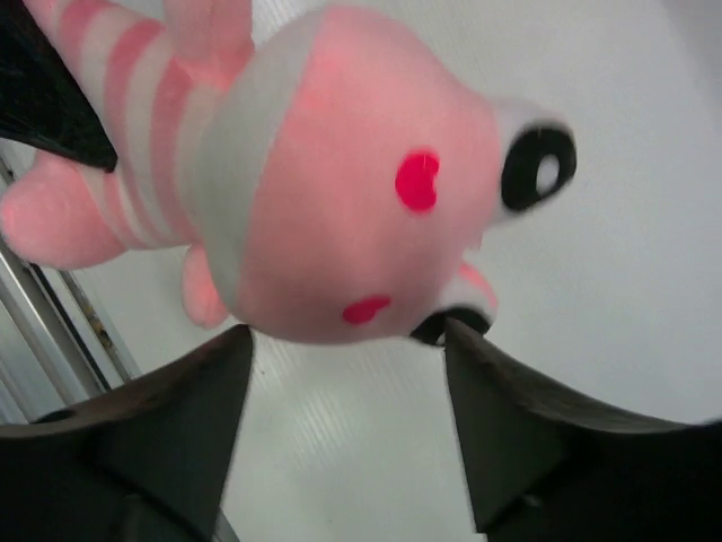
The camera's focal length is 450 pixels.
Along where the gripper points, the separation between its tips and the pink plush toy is 1.3 centimeters.
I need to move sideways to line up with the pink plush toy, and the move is 0.4 centimeters to the left.
